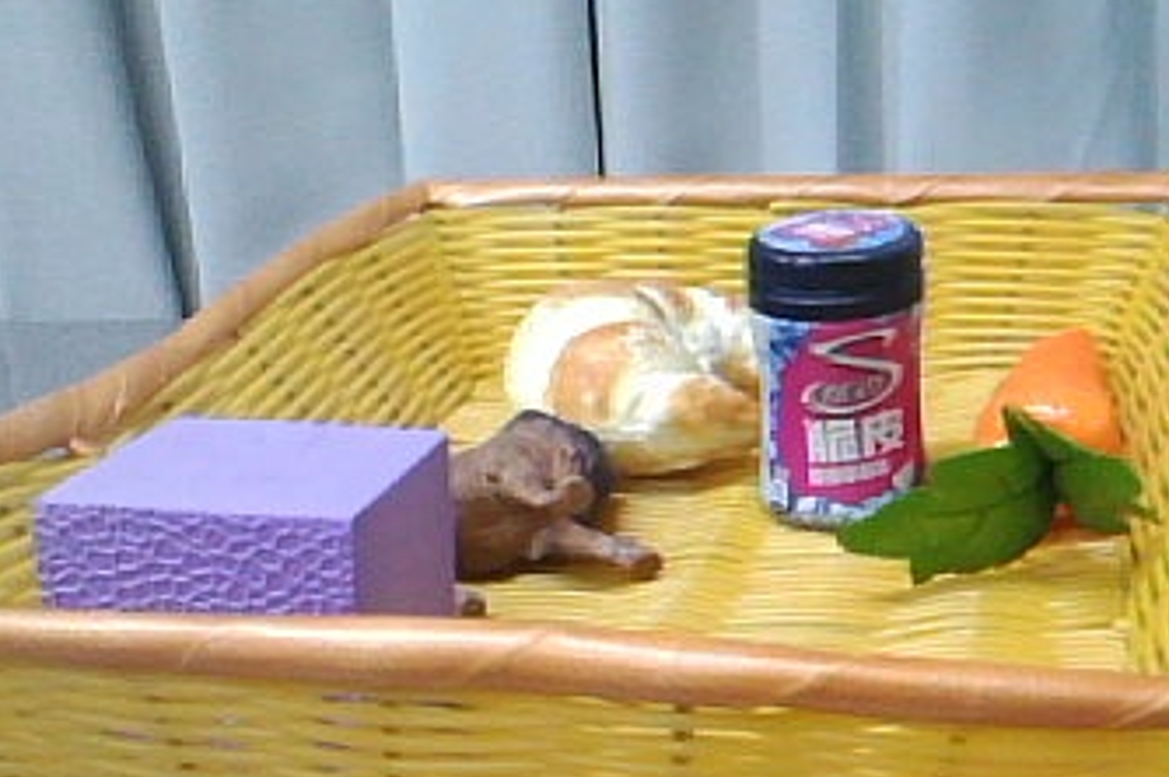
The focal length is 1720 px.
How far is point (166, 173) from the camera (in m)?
0.785
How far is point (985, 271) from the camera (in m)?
0.591
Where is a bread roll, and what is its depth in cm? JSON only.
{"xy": [649, 362], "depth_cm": 49.4}
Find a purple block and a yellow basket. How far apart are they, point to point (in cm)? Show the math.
Purple block: at (211, 516), depth ≈ 30.6 cm
Yellow basket: at (988, 729), depth ≈ 24.7 cm
Gap in the image plane ≈ 13.2 cm
Depth gap = 30.6 − 24.7 = 5.9 cm
Total distance = √(gap in the image plane² + depth gap²) = √(13.2² + 5.9²) = 14.5 cm
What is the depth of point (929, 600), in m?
0.427
